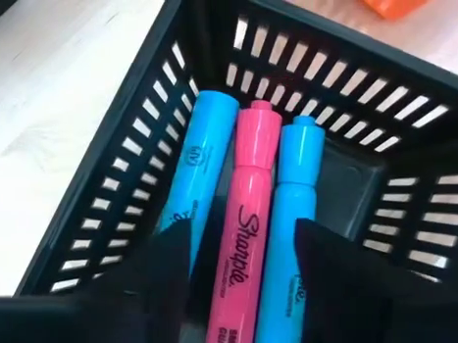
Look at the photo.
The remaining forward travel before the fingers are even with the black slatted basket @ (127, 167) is 0.7 cm.
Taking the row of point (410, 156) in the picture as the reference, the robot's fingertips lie below it.
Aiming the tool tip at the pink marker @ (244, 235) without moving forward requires 0.0 cm left and 0.2 cm down.
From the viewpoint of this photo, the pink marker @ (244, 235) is 11.3 cm away.
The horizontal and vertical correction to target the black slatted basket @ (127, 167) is 4.1 cm left and 2.2 cm up.
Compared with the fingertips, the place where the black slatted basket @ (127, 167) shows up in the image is higher.
